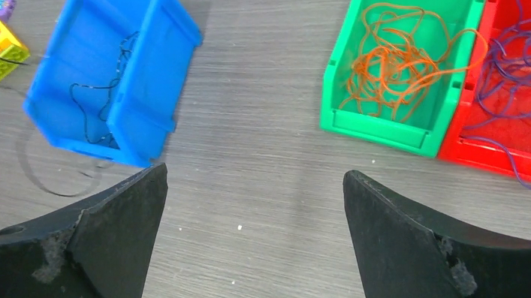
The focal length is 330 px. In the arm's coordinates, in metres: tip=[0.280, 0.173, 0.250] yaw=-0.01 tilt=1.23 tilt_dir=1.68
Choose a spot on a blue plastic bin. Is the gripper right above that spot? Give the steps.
Blue plastic bin: pixel (121, 3)
Where the gripper would land: (325, 220)
Gap right in the image ≈ -0.264 m
Gap up in the image ≈ 0.309 m
Image right, in the arm's axes = (cos(yaw), sin(yaw)) = (cos(-0.01), sin(-0.01)) = (1.000, -0.010)
Image up, in the arm's axes = (-sin(yaw), cos(yaw)) = (0.010, 1.000)
Move = gap right * image right + gap up * image up = -0.264 * (1.000, -0.010) + 0.309 * (0.010, 1.000) = (-0.261, 0.312) m
Goal = tip + move = (0.280, 0.173) + (-0.261, 0.312) = (0.019, 0.485) m
Length of the move = sqrt((-0.261)^2 + 0.312^2) = 0.407 m
Lined up (within 0.02 m)? 0.407 >= 0.02, so no
